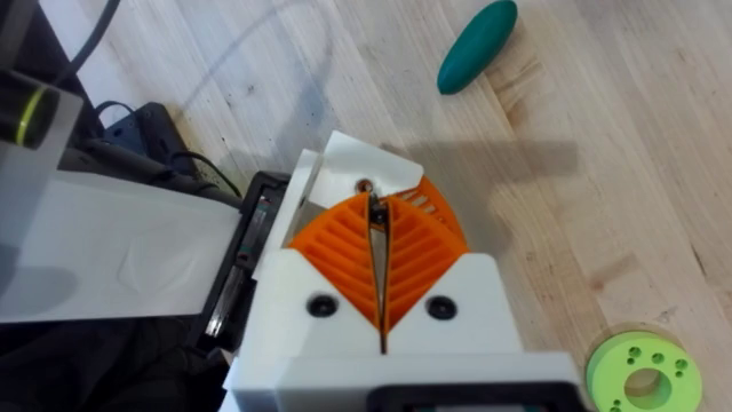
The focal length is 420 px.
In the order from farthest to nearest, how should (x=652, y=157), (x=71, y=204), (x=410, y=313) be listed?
(x=652, y=157) > (x=71, y=204) > (x=410, y=313)

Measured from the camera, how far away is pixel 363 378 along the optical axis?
0.305 feet

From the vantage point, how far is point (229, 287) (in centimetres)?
21.8

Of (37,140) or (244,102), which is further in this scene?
(244,102)

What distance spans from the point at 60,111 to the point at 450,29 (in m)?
0.324

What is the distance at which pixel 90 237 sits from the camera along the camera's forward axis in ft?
0.528

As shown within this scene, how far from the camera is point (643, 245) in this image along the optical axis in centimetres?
37.2

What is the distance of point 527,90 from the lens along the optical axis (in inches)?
14.70

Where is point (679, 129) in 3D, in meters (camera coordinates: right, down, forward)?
(0.265, -0.060, 0.358)

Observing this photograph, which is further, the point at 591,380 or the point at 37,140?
the point at 591,380

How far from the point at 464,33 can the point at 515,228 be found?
0.586ft

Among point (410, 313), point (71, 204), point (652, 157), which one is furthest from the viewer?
point (652, 157)

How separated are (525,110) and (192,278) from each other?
307 millimetres

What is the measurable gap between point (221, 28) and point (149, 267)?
1.001ft

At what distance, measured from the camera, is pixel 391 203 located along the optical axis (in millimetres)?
168

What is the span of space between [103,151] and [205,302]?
0.341 ft

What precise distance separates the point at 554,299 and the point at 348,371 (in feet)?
1.133

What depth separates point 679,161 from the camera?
0.361 meters

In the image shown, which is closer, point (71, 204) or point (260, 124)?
point (71, 204)

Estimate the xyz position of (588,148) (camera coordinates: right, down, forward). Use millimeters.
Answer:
(193, -46, 371)

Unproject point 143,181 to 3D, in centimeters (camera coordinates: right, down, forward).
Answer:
(-12.5, -1.0, 23.0)

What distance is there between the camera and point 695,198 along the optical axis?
0.362 m

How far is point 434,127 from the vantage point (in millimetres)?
389
